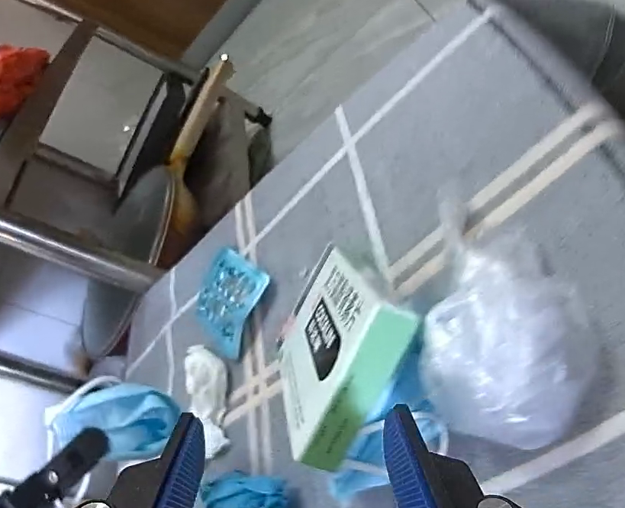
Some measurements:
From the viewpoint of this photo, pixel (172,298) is 0.461 m away.
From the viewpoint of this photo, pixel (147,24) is 1.478 m away.
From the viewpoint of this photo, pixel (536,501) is 0.145 m away.
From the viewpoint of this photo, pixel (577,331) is 0.141 m away.
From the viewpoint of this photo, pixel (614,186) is 0.168 m away.
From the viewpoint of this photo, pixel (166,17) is 1.470 m away.
